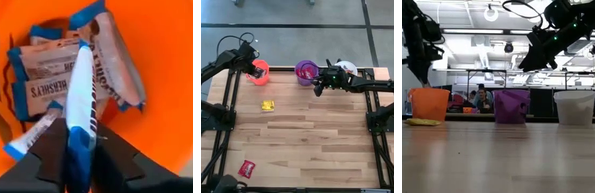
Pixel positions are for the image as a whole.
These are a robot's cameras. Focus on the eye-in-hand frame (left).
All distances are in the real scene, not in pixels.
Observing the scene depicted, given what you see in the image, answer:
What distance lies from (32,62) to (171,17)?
0.108 metres

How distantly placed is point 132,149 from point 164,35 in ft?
0.368

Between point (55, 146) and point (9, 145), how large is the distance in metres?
0.083

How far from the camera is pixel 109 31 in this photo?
19.0cm

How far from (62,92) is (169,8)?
0.099m

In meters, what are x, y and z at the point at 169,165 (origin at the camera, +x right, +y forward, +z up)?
(0.037, 0.143, -0.036)

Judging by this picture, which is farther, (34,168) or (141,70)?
(141,70)

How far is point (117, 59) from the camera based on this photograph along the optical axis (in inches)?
7.56

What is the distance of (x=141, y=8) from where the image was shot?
6.82 inches

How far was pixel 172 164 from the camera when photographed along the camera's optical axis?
0.465 ft

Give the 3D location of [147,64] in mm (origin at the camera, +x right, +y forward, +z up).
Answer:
(37, 197, 23)

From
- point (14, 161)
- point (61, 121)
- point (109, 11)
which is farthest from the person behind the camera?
point (109, 11)

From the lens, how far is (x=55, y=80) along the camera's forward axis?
20.6 centimetres

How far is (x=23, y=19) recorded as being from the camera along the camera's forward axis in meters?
0.196

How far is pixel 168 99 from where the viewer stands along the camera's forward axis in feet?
0.579

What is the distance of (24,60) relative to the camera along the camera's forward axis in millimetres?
204

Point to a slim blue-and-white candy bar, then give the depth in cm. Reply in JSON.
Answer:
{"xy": [81, 101], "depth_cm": 9.3}

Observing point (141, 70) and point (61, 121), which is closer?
point (61, 121)
